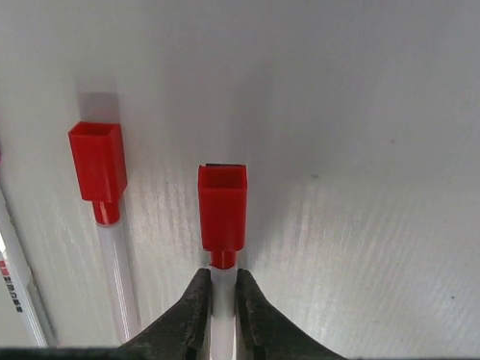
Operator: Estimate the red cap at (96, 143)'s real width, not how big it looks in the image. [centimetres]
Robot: 1.5 cm
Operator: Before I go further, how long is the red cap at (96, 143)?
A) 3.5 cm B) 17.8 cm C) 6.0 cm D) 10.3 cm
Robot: A) 3.5 cm
